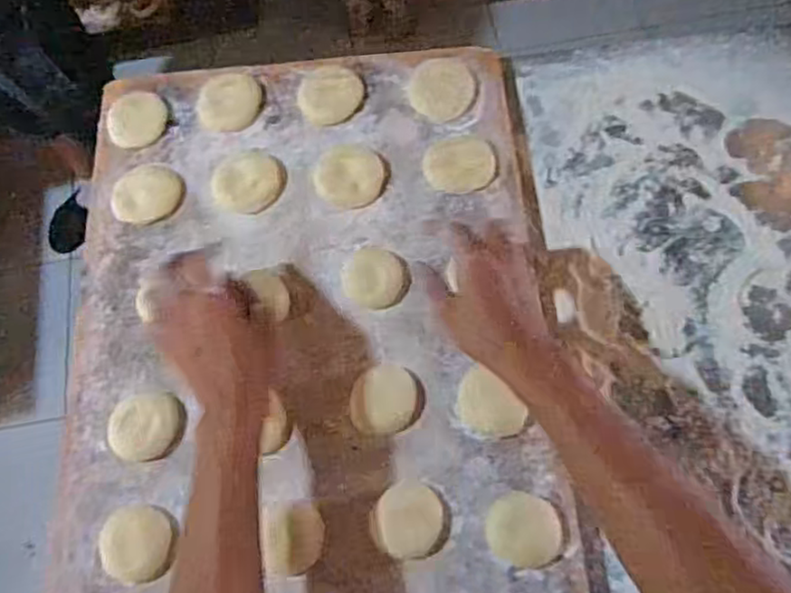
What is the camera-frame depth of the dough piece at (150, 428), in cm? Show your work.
Edges: (106, 427), (184, 427)
Physical span parallel to the image plane ≈ 6.7 cm
Span in the image = 184 - 106 = 78 px
Focal length ≈ 670 px
Distance from the camera = focal length · physical span / span in the image = 670 · 6.7 / 78 = 57.6 cm
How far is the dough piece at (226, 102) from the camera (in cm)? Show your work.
Edges: (196, 103), (264, 103)
Physical span parallel to the image plane ≈ 7.0 cm
Span in the image = 264 - 196 = 68 px
Distance from the camera = focal length · physical span / span in the image = 670 · 7.0 / 68 = 69.0 cm
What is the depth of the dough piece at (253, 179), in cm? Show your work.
Edges: (210, 182), (287, 182)
Physical span parallel to the image plane ≈ 7.5 cm
Span in the image = 287 - 210 = 77 px
Distance from the camera = focal length · physical span / span in the image = 670 · 7.5 / 77 = 65.3 cm
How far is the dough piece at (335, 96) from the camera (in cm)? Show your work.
Edges: (296, 95), (366, 95)
Physical span parallel to the image plane ≈ 7.2 cm
Span in the image = 366 - 296 = 70 px
Distance from the camera = focal length · physical span / span in the image = 670 · 7.2 / 70 = 68.9 cm
